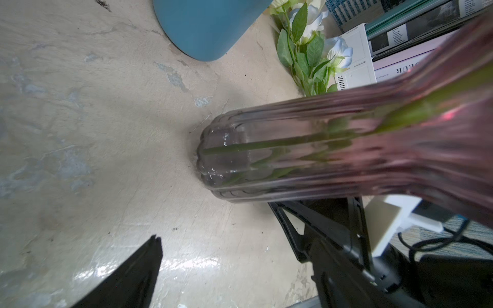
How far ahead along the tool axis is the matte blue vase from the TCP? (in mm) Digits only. 134
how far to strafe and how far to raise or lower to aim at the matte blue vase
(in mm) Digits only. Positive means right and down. -34, -112
